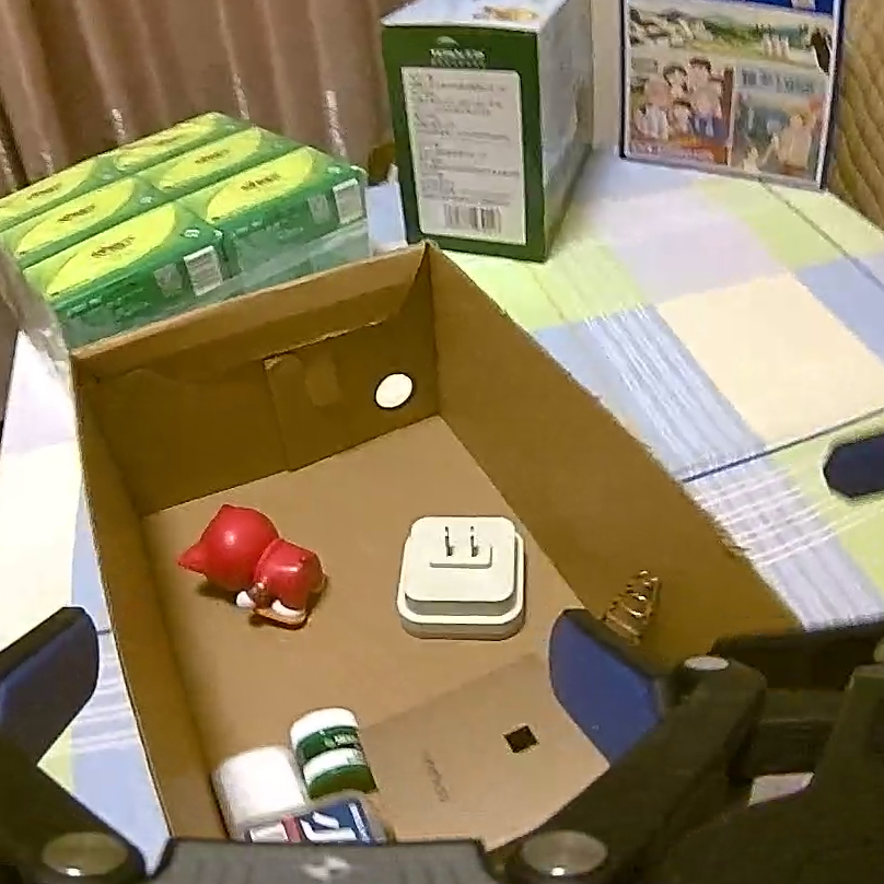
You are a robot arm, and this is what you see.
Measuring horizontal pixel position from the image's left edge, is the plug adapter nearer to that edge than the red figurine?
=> No.
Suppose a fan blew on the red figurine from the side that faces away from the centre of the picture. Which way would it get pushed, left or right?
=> Right.
